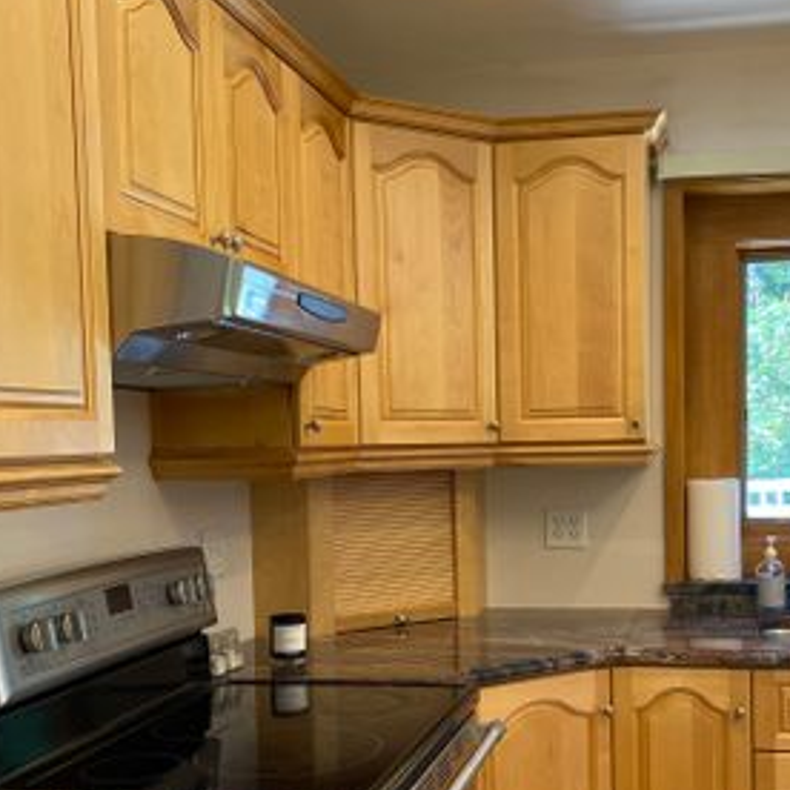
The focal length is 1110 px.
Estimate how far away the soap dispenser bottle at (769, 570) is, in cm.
291.4
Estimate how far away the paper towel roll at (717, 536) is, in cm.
299.2
